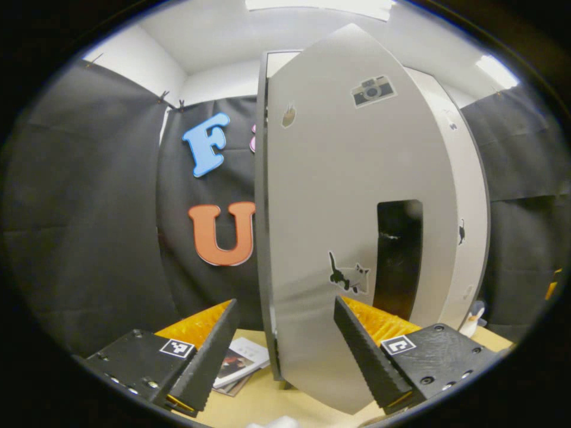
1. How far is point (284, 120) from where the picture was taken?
about 27.0 centimeters
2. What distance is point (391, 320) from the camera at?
about 8.5 centimeters
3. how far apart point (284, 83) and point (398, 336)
about 40.2 centimeters
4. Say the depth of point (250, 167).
about 83.0 centimeters
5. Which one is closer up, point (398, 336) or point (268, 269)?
point (398, 336)
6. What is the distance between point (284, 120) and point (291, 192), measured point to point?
about 13.8 centimeters
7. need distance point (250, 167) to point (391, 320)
about 83.9 centimeters
